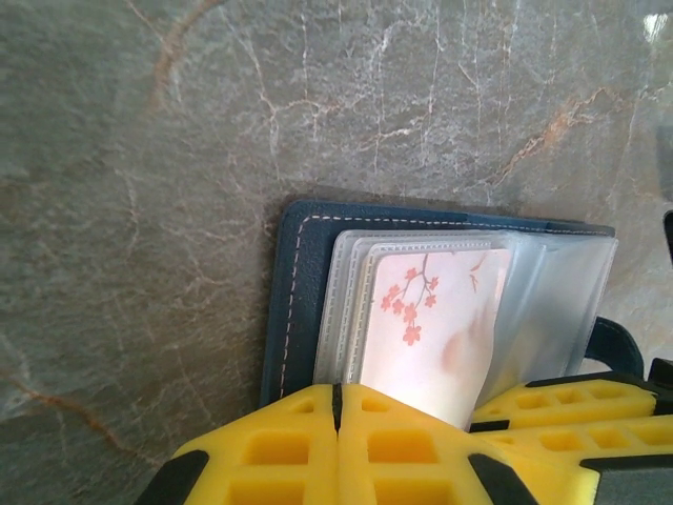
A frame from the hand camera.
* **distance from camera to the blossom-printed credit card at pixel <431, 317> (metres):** 0.11
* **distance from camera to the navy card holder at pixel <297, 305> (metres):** 0.09
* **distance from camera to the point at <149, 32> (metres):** 0.06
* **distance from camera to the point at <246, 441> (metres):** 0.07
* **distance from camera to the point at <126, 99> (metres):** 0.06
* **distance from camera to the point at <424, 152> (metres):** 0.10
